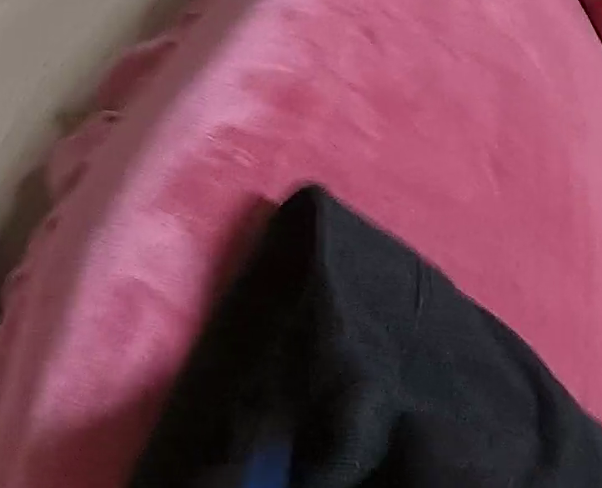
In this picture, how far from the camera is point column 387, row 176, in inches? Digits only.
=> 10.1
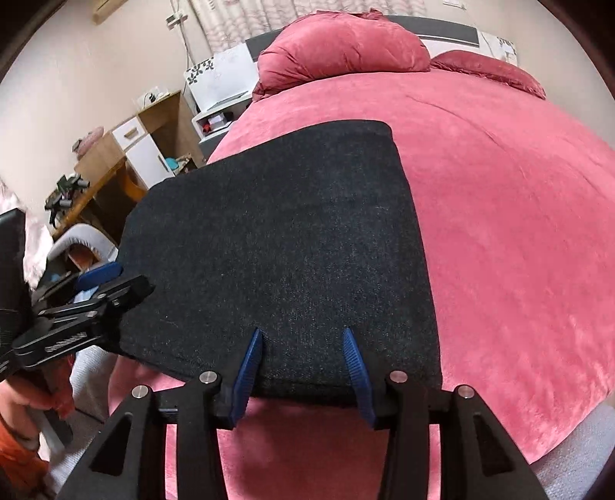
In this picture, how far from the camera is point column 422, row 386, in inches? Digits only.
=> 2.6
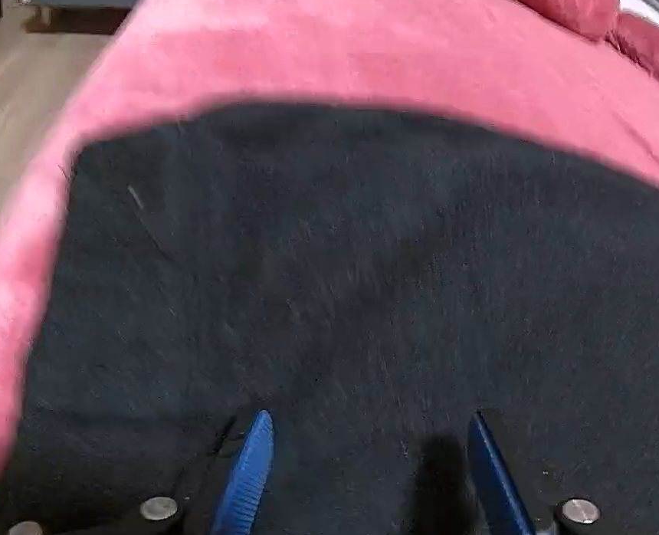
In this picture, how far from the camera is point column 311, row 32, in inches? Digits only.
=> 13.0
